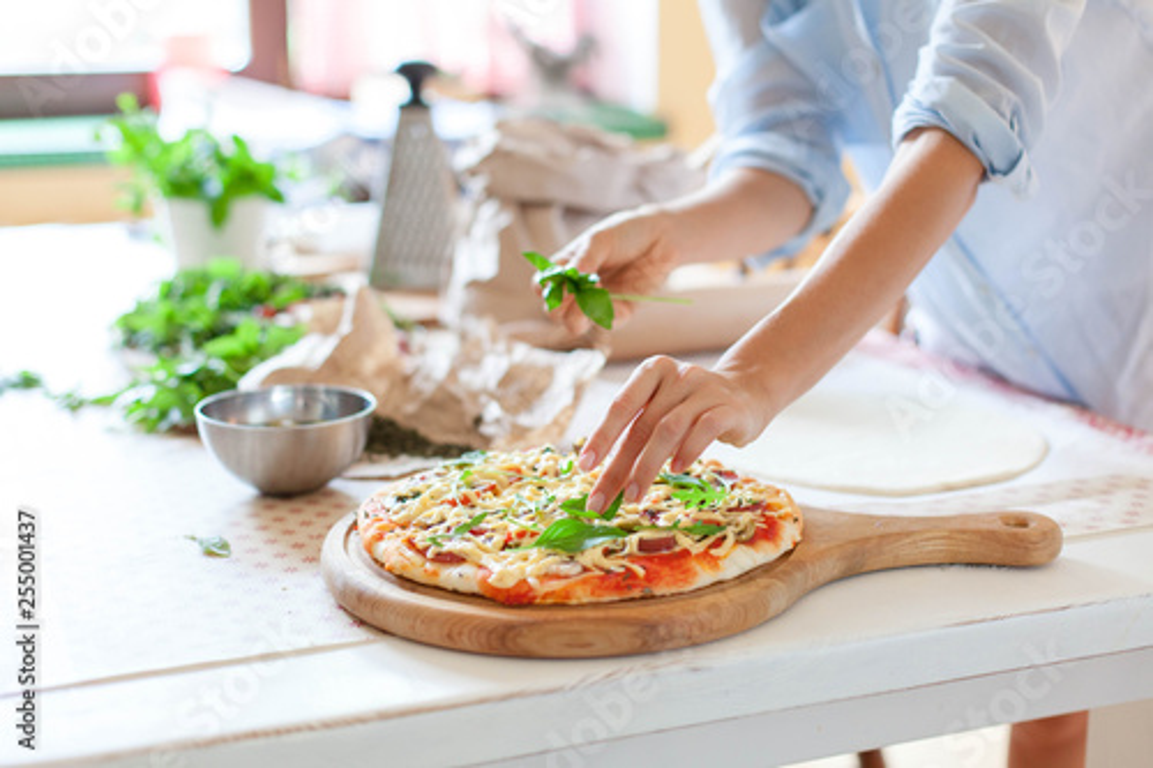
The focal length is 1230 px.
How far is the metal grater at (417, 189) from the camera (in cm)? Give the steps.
Edges: (433, 64), (401, 290)
Physical size ≈ 37.6 cm
Size in the image = √((433 − 401)² + (290 − 64)²) = 228 px
Distance from the camera = focal length × physical size ÷ size in the image = 1230 × 37.6 ÷ 228 = 202.8 cm
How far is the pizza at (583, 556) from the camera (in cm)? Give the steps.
Edges: (356, 526), (802, 526)
Physical size ≈ 32.5 cm
Size in the image = 802 − 356 = 446 px
Distance from the camera = focal length × physical size ÷ size in the image = 1230 × 32.5 ÷ 446 = 89.6 cm
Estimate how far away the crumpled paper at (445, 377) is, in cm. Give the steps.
Edges: (240, 389), (604, 359)
Physical size ≈ 40.1 cm
Size in the image = √((604 − 240)² + (389 − 359)²) = 365 px
Distance from the camera = focal length × physical size ÷ size in the image = 1230 × 40.1 ÷ 365 = 135.1 cm
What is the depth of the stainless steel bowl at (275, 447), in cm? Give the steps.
Edges: (194, 409), (375, 409)
Physical size ≈ 16.4 cm
Size in the image = 375 − 194 = 181 px
Distance from the camera = focal length × physical size ÷ size in the image = 1230 × 16.4 ÷ 181 = 111.4 cm
